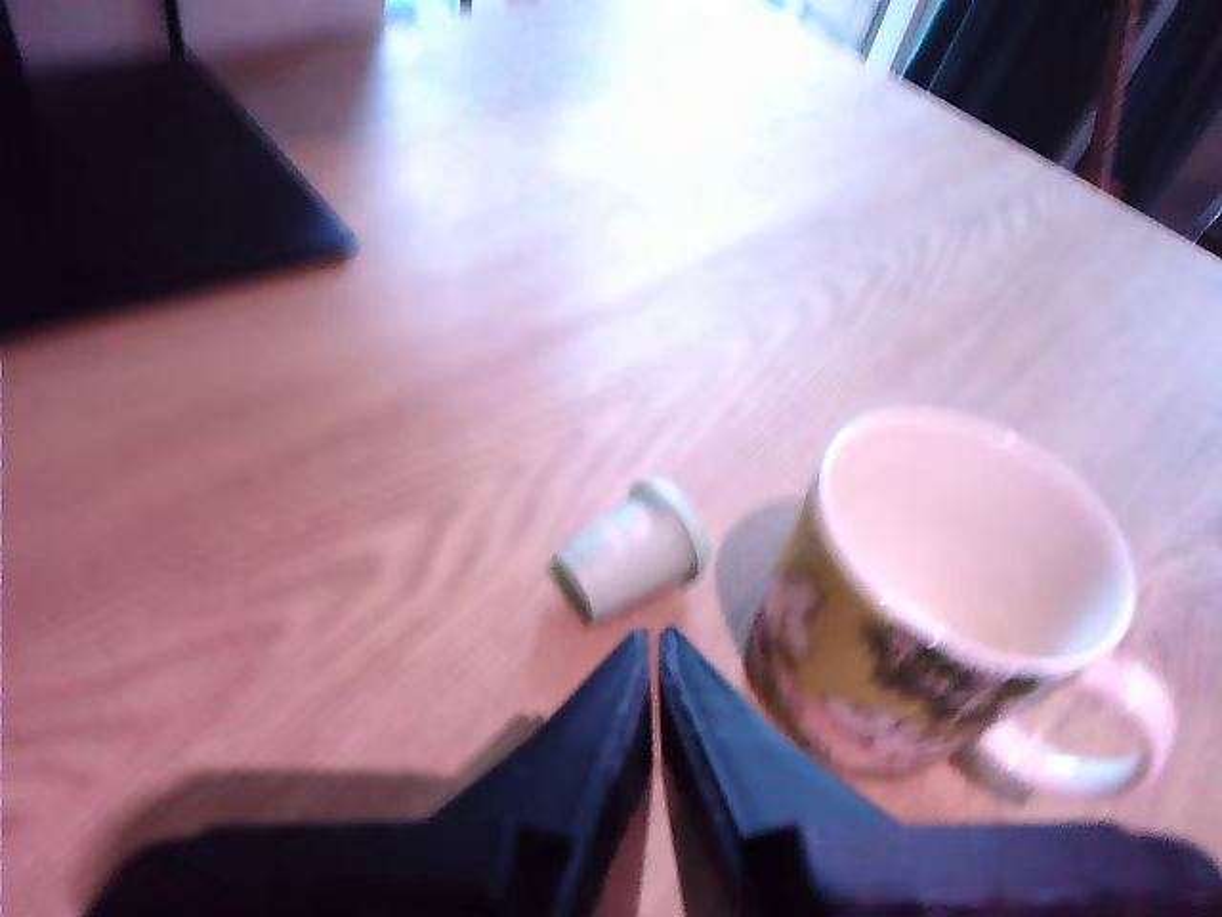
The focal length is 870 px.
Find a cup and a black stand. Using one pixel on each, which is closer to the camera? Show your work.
Cup: at (957, 581), depth ≈ 26.7 cm
Black stand: at (146, 190), depth ≈ 36.0 cm
Compare the depths: 26.7 < 36.0
Closer to the camera: cup
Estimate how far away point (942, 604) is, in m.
0.271
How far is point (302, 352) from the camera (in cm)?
32.7
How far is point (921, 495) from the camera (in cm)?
26.1
